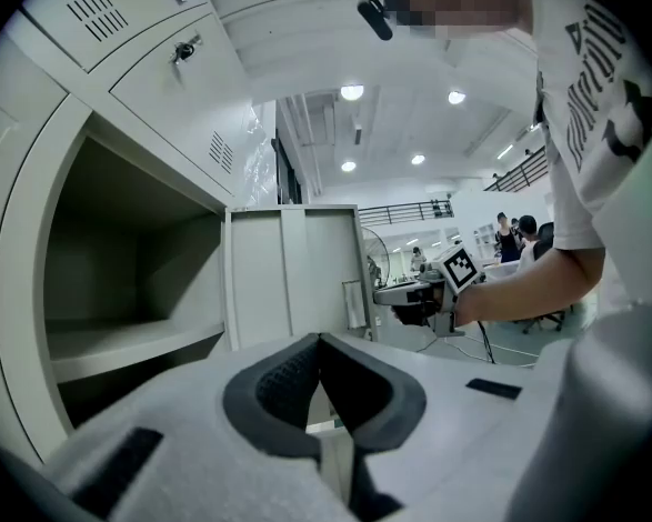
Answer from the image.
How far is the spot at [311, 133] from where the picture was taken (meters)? The depth is 3.55 m.
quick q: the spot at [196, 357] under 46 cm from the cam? Yes.
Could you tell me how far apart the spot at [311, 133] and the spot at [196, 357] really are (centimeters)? 471 cm or so.
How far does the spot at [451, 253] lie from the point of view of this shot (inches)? Somewhere near 10 in.
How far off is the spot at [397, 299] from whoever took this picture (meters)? 0.27 m.
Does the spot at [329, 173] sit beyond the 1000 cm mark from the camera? No.
